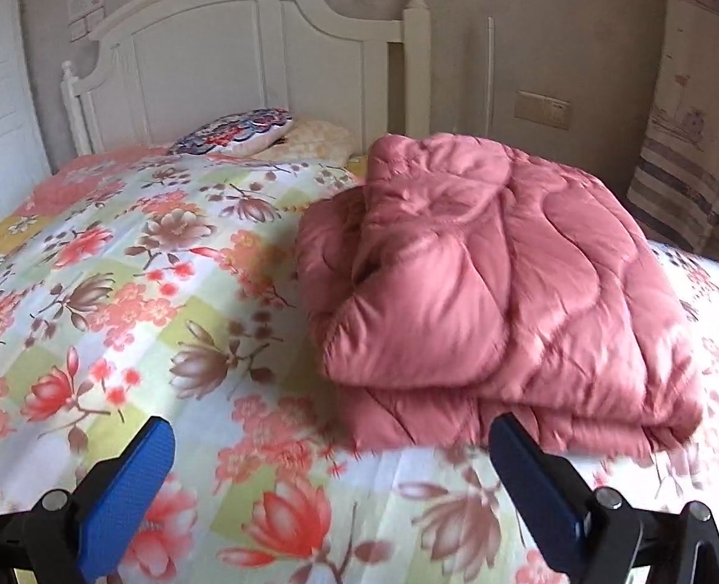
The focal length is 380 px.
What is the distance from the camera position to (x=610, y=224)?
243 millimetres

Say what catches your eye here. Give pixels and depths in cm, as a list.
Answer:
- patterned pillow [233, 132]: 91.3 cm
- white headboard [233, 47]: 106.3 cm

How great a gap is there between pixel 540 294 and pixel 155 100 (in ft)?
5.193

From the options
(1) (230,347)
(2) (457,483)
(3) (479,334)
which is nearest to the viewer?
(3) (479,334)

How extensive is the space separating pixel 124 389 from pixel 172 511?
4.11 inches

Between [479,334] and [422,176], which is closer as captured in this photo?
[479,334]

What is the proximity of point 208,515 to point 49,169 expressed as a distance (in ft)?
7.785

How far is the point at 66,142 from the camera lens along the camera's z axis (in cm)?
147.6

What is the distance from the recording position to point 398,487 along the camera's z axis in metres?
0.215

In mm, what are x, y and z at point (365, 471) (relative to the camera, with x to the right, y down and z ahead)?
(5, 114, 223)

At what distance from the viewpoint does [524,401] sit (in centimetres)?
18.1

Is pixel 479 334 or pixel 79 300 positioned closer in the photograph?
pixel 479 334

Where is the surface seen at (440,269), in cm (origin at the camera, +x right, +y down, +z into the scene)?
(3.9, -1.1, 17.9)

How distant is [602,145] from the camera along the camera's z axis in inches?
38.39

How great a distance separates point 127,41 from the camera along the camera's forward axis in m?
1.076

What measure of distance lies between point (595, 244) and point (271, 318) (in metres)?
0.272

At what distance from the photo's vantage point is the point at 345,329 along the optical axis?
0.588 ft

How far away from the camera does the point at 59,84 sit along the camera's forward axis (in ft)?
4.177
